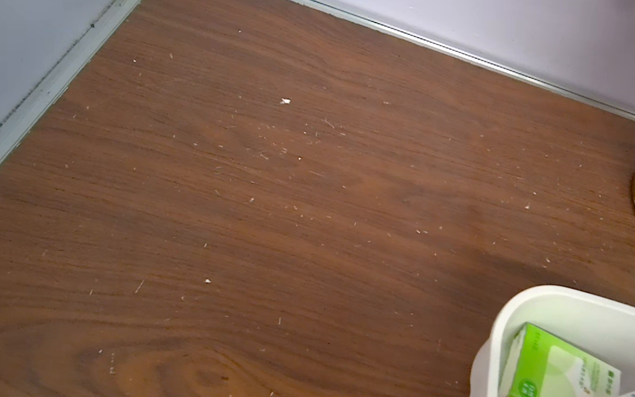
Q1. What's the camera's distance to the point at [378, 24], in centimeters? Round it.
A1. 48 cm

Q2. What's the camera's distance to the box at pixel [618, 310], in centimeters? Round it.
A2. 21 cm

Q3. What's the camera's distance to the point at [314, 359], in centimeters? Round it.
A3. 25 cm

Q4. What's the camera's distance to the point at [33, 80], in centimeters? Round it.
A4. 41 cm

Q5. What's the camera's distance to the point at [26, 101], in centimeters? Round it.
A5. 39 cm

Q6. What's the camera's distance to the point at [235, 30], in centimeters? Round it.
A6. 45 cm

